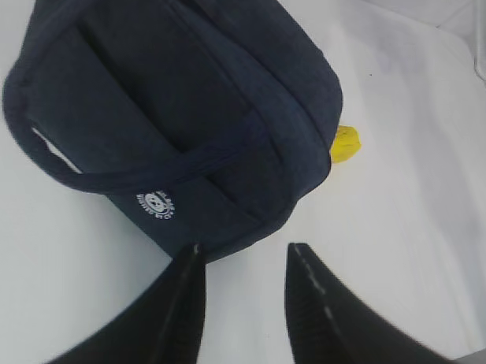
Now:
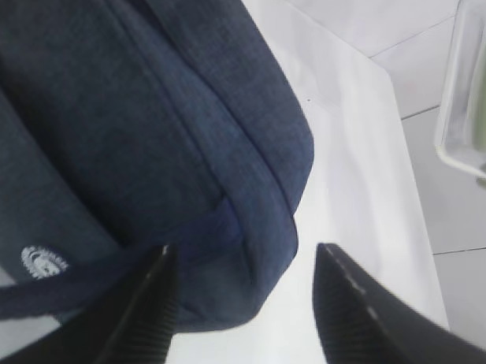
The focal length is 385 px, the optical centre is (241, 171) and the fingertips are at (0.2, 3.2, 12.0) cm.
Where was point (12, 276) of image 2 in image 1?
[135, 222]
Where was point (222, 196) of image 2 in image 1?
[251, 108]
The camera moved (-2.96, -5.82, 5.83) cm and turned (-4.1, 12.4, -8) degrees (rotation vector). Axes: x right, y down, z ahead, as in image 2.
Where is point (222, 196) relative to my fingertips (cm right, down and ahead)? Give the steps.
Match in image 1: (251, 108)
Lens distortion: small
Without the rotation = (251, 108) rotated by (4.1, -12.4, 8) degrees = (178, 74)
Shift in y = 74 - 196 = -122 px
Pixels from centre = 74 - 171 = -97 px
Depth = (focal length · move down - pixels from centre · move ahead) / shift = (385 · (-5.82) - (-97) · 5.83) / (-122) = (-2240.7 - (-565.51)) / (-122) = -1675.19 / (-122) = 13.7 cm
Right of the camera = (x - centre x) · depth / focal length = (222 - 241) · 13.7 / 385 = -0.7 cm
Down from the camera = (y - centre y) · depth / focal length = (196 - 171) · 13.7 / 385 = 0.9 cm
Offset = (right, down, depth) - fingertips = (-0.7, 0.9, 13.7) - (0.2, 3.2, 12.0) = (-0.9, -2.3, 1.7) cm
Between the fingers? no
